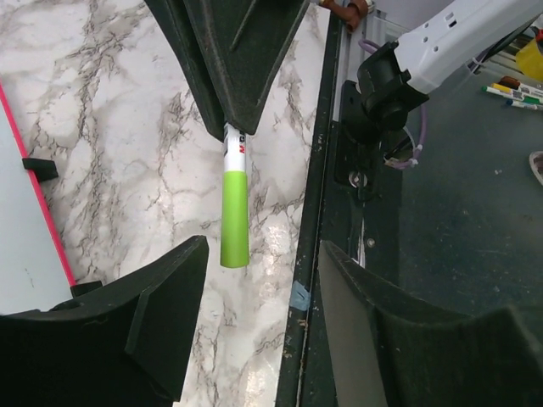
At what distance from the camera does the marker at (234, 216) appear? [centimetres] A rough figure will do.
approximately 14 cm
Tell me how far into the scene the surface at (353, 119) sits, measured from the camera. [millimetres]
approximately 509 mm
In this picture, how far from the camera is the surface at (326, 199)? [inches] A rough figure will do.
approximately 19 in
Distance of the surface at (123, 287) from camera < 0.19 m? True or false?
true
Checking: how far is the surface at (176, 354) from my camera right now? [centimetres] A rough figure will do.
approximately 11 cm
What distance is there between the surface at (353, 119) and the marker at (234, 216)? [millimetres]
approximately 418 mm
